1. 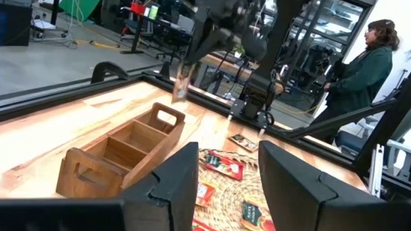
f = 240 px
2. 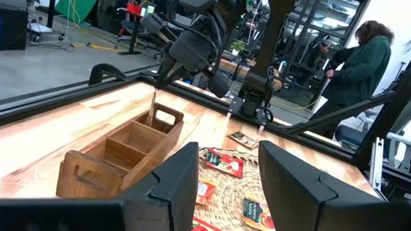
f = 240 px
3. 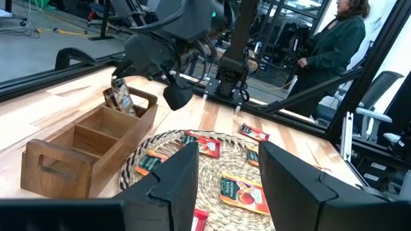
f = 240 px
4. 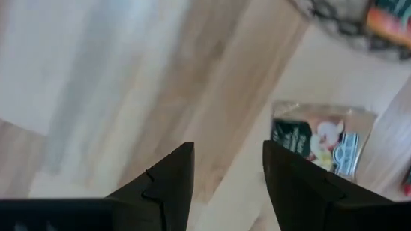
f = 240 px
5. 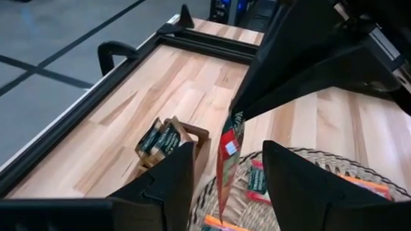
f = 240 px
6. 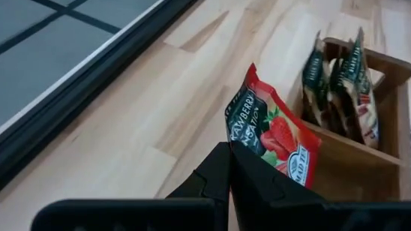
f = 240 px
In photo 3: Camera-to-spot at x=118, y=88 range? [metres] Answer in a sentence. It's 0.41 m away.
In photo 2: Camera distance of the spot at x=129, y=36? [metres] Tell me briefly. 4.48 m, roughly.
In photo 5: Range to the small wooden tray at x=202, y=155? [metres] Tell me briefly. Estimated at 0.35 m.
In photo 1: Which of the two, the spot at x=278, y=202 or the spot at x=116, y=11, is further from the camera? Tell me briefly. the spot at x=116, y=11
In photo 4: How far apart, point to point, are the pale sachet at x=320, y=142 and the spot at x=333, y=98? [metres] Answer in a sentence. That's roughly 0.04 m.
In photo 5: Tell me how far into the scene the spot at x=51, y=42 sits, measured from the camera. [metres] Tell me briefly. Estimated at 2.18 m.
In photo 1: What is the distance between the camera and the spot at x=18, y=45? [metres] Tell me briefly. 3.09 m or so.
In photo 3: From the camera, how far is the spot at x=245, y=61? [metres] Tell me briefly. 0.68 m.
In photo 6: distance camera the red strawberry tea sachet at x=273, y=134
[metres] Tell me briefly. Roughly 0.13 m.
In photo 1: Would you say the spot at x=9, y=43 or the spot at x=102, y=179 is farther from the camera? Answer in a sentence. The spot at x=9, y=43 is more distant.
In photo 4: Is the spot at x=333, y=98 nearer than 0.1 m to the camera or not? No
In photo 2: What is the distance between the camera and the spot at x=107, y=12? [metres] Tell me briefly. 4.33 m, roughly.
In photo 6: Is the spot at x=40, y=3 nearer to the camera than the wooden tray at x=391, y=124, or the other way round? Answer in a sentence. The wooden tray at x=391, y=124 sits closer.
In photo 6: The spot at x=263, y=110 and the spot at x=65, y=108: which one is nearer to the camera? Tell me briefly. the spot at x=263, y=110
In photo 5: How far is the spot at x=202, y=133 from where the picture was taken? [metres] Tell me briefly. Looks like 0.35 m.
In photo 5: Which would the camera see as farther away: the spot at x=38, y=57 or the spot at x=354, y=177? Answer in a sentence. I'd go with the spot at x=38, y=57.
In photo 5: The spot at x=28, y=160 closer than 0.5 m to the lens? Yes
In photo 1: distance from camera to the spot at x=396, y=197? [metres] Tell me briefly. Around 0.71 m.
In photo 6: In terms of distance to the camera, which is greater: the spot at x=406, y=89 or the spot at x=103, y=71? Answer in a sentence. The spot at x=103, y=71 is the farther one.
